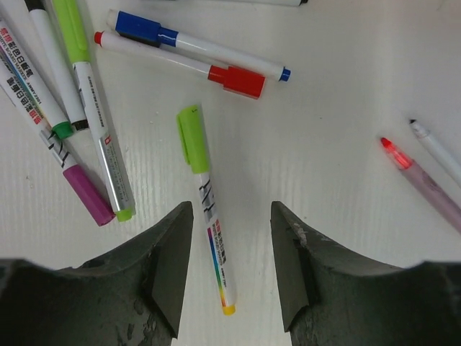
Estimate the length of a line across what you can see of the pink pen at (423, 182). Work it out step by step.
Real size ≈ 1.2 cm
Edge pixels: (417, 189), (430, 176)
Size in pixels = √((430 - 417)² + (189 - 176)²) = 18 px
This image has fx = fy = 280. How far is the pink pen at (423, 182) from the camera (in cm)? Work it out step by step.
Depth = focal length × real size / size in pixels = 280 × 1.2 / 18 = 18.7 cm
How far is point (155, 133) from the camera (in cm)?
18.0
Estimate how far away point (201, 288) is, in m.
0.19
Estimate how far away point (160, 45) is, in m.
0.17
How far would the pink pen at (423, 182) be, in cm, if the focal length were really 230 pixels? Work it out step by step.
Depth = focal length × real size / size in pixels = 230 × 1.2 / 18 = 15.3 cm
